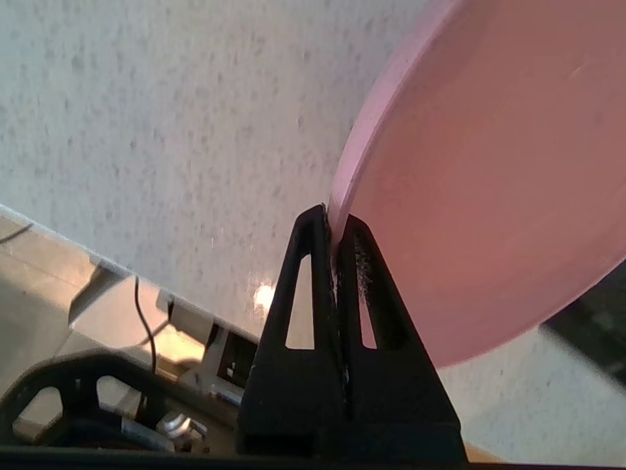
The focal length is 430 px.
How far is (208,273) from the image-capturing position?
0.21m

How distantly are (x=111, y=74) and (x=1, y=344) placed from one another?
4.679 feet

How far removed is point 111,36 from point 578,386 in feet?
1.25

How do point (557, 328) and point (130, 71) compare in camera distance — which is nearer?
point (130, 71)

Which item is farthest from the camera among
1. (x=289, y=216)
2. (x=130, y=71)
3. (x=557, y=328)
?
(x=557, y=328)

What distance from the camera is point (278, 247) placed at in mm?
218

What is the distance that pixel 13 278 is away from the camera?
1150 mm

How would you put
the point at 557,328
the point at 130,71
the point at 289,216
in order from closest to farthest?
the point at 130,71
the point at 289,216
the point at 557,328

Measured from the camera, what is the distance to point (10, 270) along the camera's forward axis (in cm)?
113.7

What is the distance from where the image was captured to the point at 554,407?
33.9 cm

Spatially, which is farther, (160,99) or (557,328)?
(557,328)

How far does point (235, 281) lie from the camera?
220 millimetres

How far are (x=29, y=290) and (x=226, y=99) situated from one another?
1.28 m

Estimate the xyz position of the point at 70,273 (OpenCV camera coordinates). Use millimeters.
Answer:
(-657, 105, 1097)

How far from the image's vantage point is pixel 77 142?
172mm

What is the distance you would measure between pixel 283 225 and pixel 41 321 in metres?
1.30

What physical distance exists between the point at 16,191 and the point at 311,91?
0.14 m

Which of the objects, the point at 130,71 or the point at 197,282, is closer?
the point at 130,71

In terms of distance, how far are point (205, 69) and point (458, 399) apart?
276 millimetres

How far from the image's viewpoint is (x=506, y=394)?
31.9 centimetres

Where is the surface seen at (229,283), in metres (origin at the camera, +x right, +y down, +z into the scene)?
(-0.044, 0.026, 0.220)

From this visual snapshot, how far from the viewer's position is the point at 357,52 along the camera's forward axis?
178 mm

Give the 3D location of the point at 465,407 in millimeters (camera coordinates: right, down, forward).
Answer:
(112, 127, 316)
